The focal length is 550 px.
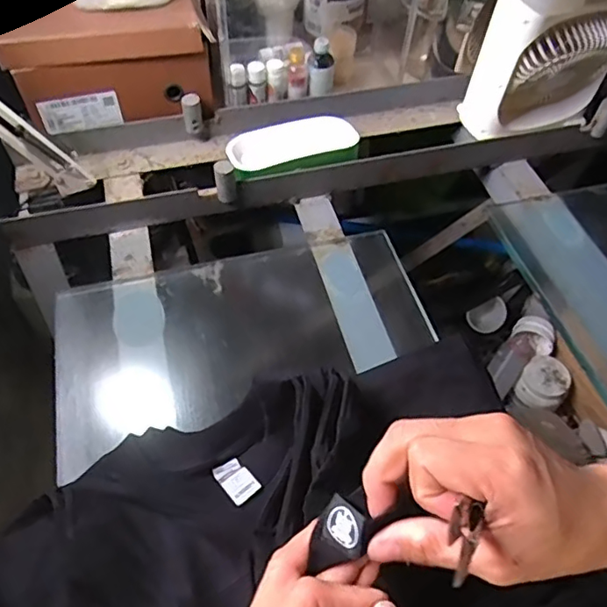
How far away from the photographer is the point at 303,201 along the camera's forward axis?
763 mm

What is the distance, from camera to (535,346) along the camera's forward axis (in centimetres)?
130.5

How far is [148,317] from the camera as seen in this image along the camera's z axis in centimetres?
63.7

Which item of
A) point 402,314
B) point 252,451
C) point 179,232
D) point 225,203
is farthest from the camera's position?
point 179,232

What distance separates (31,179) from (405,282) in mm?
531

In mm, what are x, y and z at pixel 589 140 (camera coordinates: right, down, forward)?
(430, -245, 833)

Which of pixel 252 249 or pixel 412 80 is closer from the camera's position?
pixel 412 80

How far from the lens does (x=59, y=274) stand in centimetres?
72.8

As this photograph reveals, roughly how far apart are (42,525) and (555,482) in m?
0.388

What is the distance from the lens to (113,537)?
0.435 meters

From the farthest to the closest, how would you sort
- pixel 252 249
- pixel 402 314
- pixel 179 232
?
pixel 179 232
pixel 252 249
pixel 402 314

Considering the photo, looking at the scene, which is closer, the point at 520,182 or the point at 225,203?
the point at 225,203

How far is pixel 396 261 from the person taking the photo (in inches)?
27.08

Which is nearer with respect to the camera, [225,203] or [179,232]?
[225,203]

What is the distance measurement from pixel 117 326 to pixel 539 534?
19.78 inches

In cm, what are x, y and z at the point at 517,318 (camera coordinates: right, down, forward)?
(51.2, 3.7, 132.5)

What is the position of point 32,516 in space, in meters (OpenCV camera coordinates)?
(-0.222, 0.174, 0.452)

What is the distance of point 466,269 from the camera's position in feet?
4.978

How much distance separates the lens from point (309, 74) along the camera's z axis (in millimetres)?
813

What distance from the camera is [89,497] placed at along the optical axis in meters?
0.454

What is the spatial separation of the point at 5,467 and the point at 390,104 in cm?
114.1

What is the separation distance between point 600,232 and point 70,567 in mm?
1276

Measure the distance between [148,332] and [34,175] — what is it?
32.6 cm
